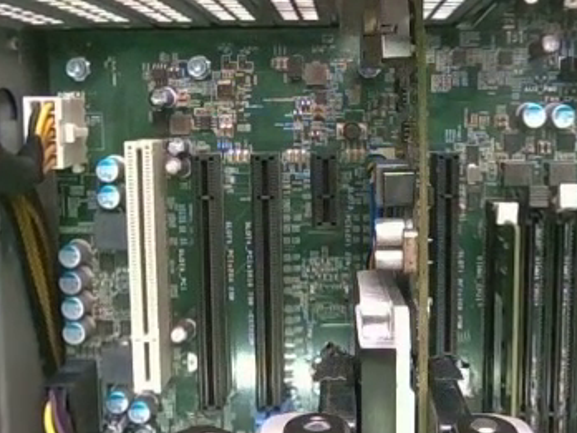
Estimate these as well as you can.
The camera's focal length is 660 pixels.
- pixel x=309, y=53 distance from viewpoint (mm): 221
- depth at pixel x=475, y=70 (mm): 216
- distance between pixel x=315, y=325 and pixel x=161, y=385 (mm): 56
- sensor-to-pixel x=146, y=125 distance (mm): 229
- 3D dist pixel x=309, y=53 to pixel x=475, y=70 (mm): 57
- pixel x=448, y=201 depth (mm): 218
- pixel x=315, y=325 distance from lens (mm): 234
